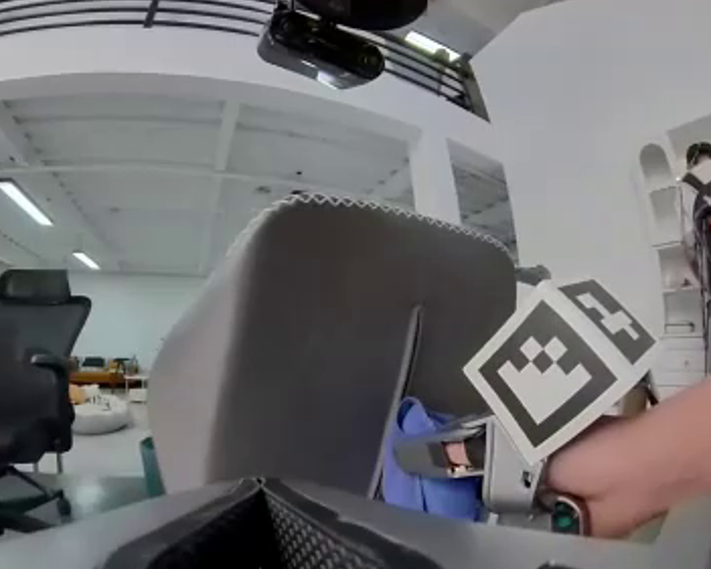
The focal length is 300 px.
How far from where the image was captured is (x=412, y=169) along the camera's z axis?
8.548 feet

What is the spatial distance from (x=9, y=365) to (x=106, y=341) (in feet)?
13.979

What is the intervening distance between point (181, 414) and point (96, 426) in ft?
10.884

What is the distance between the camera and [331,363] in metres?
0.238

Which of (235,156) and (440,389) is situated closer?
(440,389)

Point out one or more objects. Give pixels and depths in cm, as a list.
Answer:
- cloth [412,486]: 23.5 cm
- black office chair [3,403]: 53.2 cm

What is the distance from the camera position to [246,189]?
3479 millimetres

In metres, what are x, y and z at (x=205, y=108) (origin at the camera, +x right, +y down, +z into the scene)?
(-1.107, -1.481, 2.139)

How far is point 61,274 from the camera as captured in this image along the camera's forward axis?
92.3cm

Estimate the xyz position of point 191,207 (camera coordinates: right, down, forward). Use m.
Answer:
(-2.133, -1.108, 3.694)

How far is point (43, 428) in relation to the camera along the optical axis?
1.516 ft

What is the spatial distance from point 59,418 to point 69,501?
60.3 cm

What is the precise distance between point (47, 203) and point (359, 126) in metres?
3.846

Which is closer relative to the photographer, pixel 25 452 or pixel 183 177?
pixel 25 452

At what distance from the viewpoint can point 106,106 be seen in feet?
5.784

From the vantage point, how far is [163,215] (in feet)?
12.322

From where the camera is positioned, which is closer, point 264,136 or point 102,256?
point 264,136

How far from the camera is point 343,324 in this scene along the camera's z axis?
0.241 meters
